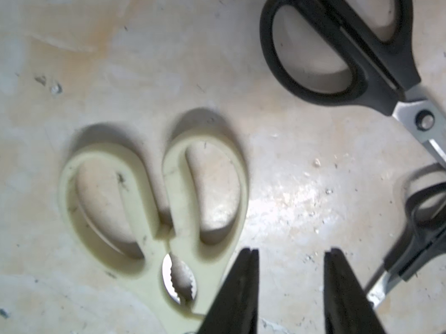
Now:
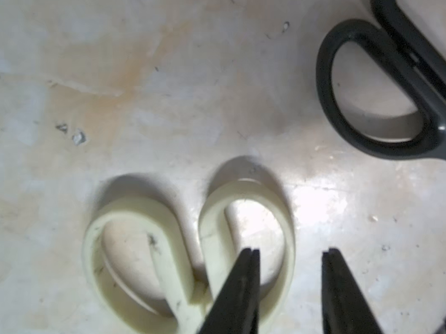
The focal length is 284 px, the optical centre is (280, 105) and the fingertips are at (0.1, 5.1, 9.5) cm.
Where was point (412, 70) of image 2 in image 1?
[339, 30]
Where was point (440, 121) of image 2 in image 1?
[363, 73]
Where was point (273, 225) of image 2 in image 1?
[230, 170]
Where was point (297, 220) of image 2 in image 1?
[251, 166]
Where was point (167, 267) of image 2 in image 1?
[134, 204]
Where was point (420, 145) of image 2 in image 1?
[349, 94]
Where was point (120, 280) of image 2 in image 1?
[92, 223]
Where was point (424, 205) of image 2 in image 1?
[359, 152]
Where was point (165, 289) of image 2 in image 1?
[133, 225]
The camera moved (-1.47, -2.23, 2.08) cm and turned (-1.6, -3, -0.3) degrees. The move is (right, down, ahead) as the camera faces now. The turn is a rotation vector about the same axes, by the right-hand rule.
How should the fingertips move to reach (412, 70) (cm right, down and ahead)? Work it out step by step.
Same point in image 1: (339, 30)
Lens distortion: small
Without the rotation = (339, 30) rotated by (1.6, 3, 0.3) degrees = (356, 21)
Parallax in x = 356 − 412 = -56 px
Pixels from centre = 356 − 280 = 76 px
Depth = (focal length × move right − pixels from centre × move ahead) ÷ parallax = (284 × (-1.47) − 76 × 2.08) ÷ (-56) = (-417.48 − 158.08) ÷ (-56) = -575.56 ÷ (-56) = 10.3 cm
Right of the camera = (x − centre x) × depth ÷ focal length = (412 − 280) × 10.3 ÷ 284 = 4.8 cm
Down from the camera = (y − centre y) × depth ÷ focal length = (70 − 105) × 10.3 ÷ 284 = -1.3 cm
Offset = (right, down, depth) − fingertips = (4.8, -1.3, 10.3) − (0.1, 5.1, 9.5) = (4.7, -6.4, 0.8) cm
Between the fingers? no
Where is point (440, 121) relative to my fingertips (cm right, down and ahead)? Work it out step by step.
Same point in image 1: (363, 73)
Lens distortion: small
Without the rotation = (363, 73) rotated by (1.6, 3, 0.3) degrees = (380, 65)
Parallax in x = 380 − 440 = -60 px
Pixels from centre = 380 − 280 = 100 px
Depth = (focal length × move right − pixels from centre × move ahead) ÷ parallax = (284 × (-1.47) − 100 × 2.08) ÷ (-60) = (-417.48 − 208) ÷ (-60) = -625.48 ÷ (-60) = 10.4 cm
Right of the camera = (x − centre x) × depth ÷ focal length = (440 − 280) × 10.4 ÷ 284 = 5.9 cm
Down from the camera = (y − centre y) × depth ÷ focal length = (121 − 105) × 10.4 ÷ 284 = 0.6 cm
Offset = (right, down, depth) − fingertips = (5.9, 0.6, 10.4) − (0.1, 5.1, 9.5) = (5.8, -4.5, 0.9) cm
Between the fingers? no
